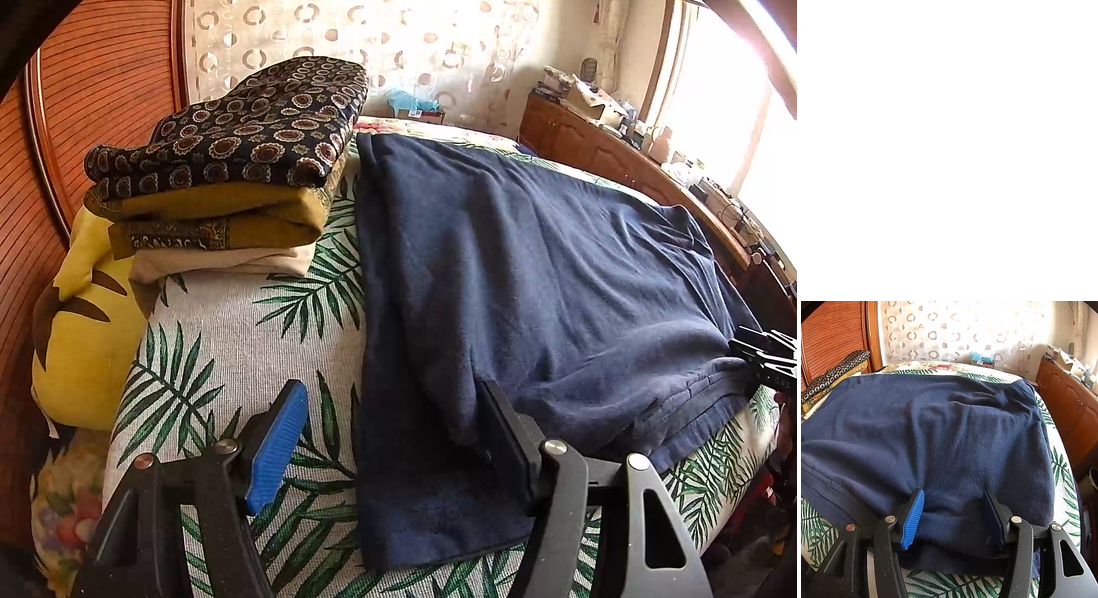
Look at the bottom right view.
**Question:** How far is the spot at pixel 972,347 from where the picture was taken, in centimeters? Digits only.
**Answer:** 155.6

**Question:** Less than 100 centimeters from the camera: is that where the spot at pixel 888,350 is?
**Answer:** nope

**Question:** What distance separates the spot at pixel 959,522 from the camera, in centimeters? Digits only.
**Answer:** 10.1

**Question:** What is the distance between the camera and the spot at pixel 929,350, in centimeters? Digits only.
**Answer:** 166.4

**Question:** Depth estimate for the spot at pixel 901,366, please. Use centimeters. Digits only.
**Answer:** 114.3

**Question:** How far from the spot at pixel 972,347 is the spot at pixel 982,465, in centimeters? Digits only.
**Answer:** 203.4

